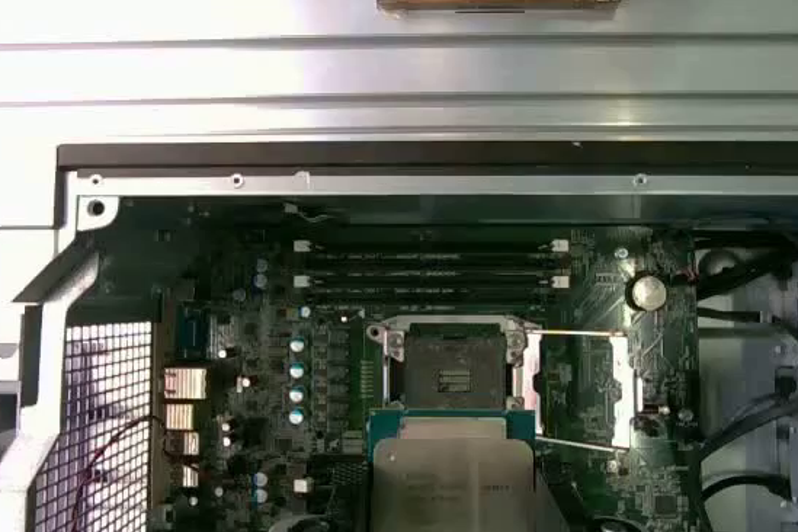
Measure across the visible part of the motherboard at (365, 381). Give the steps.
True size ~ 30.0 cm
Edge pixels: (166, 379), (696, 386)
Size in the image = sqrt((696 - 166)**2 + (386 - 379)**2) = 530 px
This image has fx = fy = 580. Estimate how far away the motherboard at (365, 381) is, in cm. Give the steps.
Distance from the camera = focal length * true size / size in the image = 580 * 30.0 / 530 = 32.8 cm
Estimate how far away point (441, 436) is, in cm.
15.5
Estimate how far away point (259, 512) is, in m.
0.33
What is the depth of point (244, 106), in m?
0.38
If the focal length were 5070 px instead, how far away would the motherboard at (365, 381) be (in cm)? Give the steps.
Distance from the camera = focal length * true size / size in the image = 5070 * 30.0 / 530 = 287.0 cm
